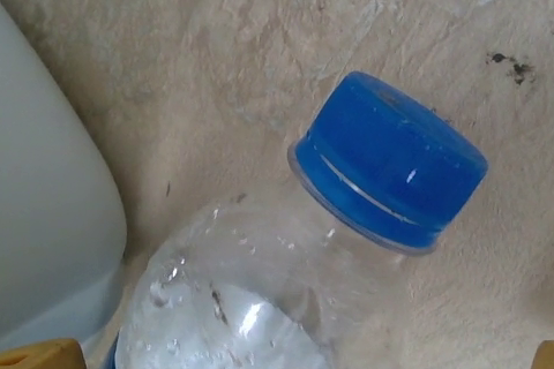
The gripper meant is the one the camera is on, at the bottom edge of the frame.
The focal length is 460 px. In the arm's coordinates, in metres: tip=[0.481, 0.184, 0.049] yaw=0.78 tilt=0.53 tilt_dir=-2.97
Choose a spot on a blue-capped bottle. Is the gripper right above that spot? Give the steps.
Blue-capped bottle: pixel (272, 351)
Where the gripper would land: (307, 361)
Error right in the image: about 0.001 m
Error up in the image: about 0.009 m
Image right, in the arm's axes = (cos(yaw), sin(yaw)) = (cos(0.78), sin(0.78)) = (0.711, 0.703)
Image up, in the arm's axes = (-sin(yaw), cos(yaw)) = (-0.703, 0.711)
Move = error right * image right + error up * image up = 0.001 * (0.711, 0.703) + 0.009 * (-0.703, 0.711) = (-0.006, 0.007) m
New position = tip + move = (0.481, 0.184) + (-0.006, 0.007) = (0.475, 0.191) m
Distance to move = sqrt((-0.006)^2 + 0.007^2) = 0.009 m
Lined up (within 0.02 m)? 0.009 < 0.02, so yes
